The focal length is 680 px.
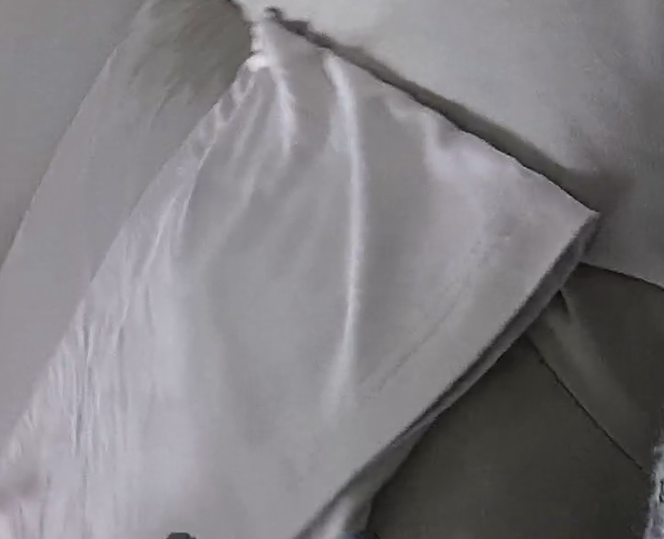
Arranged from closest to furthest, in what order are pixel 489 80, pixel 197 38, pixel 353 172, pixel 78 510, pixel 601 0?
1. pixel 601 0
2. pixel 489 80
3. pixel 353 172
4. pixel 78 510
5. pixel 197 38

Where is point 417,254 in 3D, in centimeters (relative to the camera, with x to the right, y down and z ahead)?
(2.6, -0.5, 20.5)

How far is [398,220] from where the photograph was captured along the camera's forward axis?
0.716ft

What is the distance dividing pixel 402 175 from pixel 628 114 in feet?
0.273

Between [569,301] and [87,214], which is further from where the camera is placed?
[87,214]

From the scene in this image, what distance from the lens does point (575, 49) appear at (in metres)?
0.173

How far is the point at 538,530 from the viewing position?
0.156 metres

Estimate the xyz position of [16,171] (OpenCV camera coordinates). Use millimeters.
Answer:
(-318, -111, 639)

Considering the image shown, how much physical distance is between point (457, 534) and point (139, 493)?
15.7cm

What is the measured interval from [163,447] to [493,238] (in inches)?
6.47

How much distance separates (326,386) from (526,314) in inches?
2.65

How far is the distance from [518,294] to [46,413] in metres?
0.352

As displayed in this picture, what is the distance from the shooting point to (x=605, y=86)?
167 mm

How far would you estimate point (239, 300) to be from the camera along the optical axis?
0.875 feet

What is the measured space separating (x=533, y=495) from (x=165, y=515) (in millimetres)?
152

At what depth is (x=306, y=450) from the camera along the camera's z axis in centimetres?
20.5

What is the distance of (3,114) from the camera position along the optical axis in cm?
61.5

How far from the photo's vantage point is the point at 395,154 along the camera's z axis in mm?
233

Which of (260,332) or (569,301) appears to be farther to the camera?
(260,332)

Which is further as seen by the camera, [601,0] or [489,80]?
[489,80]

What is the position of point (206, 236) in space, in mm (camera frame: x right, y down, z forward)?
(-57, -16, 310)

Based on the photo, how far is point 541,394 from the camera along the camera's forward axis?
0.171 m

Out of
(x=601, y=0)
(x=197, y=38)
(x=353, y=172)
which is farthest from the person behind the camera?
(x=197, y=38)
